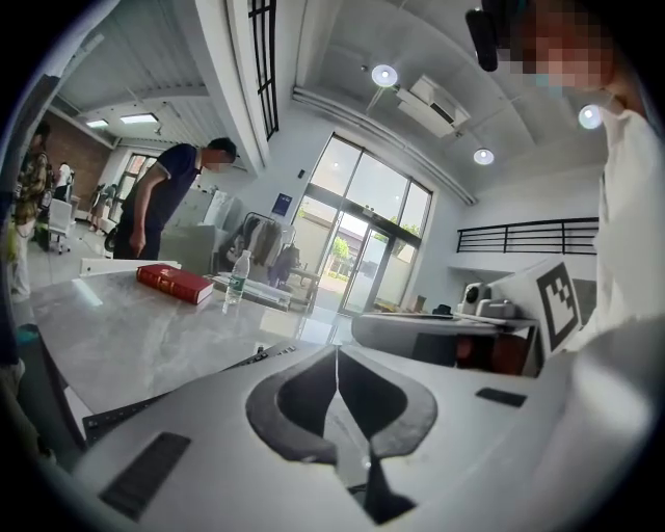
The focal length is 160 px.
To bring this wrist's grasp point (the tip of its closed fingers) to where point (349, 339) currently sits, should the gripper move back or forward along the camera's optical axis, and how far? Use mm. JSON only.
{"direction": "forward", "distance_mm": 577}

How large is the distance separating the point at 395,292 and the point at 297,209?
10.611ft

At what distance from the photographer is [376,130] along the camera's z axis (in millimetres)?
3160

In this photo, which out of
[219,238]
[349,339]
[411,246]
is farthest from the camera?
[411,246]

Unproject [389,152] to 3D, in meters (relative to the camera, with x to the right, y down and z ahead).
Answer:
(1.496, -3.174, 3.573)

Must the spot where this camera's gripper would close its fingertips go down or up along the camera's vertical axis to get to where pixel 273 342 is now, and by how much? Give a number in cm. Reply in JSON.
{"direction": "down", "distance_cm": 17.8}

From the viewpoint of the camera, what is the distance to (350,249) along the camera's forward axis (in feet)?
12.349

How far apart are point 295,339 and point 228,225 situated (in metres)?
3.058

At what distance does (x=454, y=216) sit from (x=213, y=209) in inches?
250.33

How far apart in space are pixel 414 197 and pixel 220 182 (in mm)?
5025

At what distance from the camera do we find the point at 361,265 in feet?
12.552

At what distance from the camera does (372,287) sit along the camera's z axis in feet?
12.685

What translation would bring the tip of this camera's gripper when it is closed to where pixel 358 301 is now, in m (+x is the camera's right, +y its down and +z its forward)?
(0.614, 0.793, 3.745)

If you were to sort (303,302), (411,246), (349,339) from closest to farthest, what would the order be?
1. (349,339)
2. (303,302)
3. (411,246)

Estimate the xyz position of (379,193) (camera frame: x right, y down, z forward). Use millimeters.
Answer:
(1211, -1987, 3851)

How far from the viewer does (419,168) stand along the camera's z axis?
3807 millimetres

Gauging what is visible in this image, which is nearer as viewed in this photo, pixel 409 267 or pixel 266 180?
pixel 266 180

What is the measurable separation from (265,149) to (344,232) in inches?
97.17

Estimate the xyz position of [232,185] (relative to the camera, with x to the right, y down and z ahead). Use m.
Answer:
(-2.175, -1.771, 2.769)

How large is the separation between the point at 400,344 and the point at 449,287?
5.342 metres

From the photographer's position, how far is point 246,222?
270.3cm

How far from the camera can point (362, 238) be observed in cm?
382.3

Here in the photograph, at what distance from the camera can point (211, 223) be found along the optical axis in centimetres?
240.6

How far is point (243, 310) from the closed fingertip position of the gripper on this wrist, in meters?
0.603

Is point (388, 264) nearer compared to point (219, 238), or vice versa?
point (219, 238)

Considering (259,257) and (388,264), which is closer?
(259,257)

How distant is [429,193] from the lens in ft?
13.974
